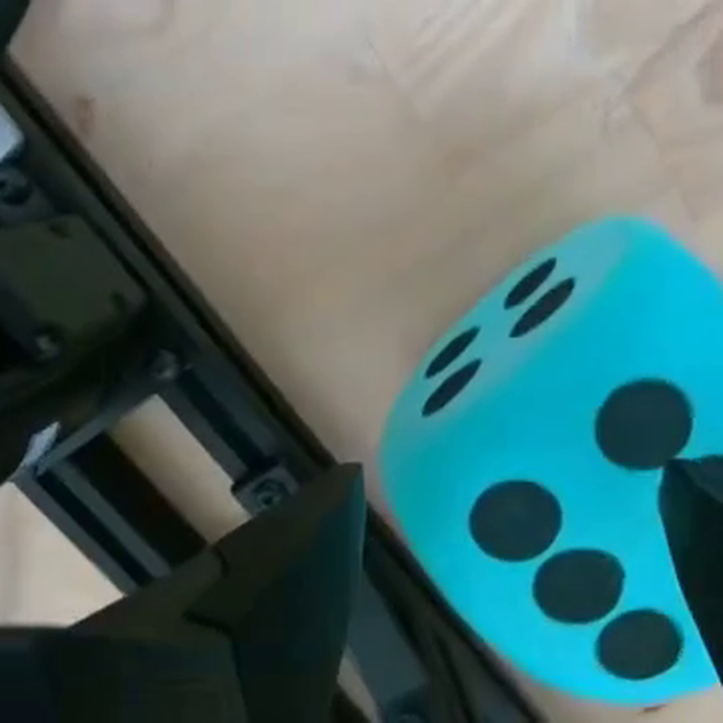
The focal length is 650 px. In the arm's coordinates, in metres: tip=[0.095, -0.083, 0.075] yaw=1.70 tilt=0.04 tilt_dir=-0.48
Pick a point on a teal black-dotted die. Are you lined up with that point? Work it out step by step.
Teal black-dotted die: pixel (623, 483)
Where the gripper would land: (504, 436)
Offset right in the image ≈ 0.023 m
Offset up in the image ≈ -0.009 m
Image right, in the arm's axes = (cos(yaw), sin(yaw)) = (cos(1.70), sin(1.70)) = (-0.129, 0.992)
Image up, in the arm's axes = (-sin(yaw), cos(yaw)) = (-0.992, -0.129)
Move = offset right × image right + offset up × image up = 0.023 × (-0.129, 0.992) + (-0.009) × (-0.992, -0.129) = (0.006, 0.024) m
Goal = tip + move = (0.095, -0.083) + (0.006, 0.024) = (0.101, -0.059) m
Distance to move = √(0.006² + 0.024²) = 0.025 m
Lined up (within 0.02 m)? 0.025 ≥ 0.02, so no
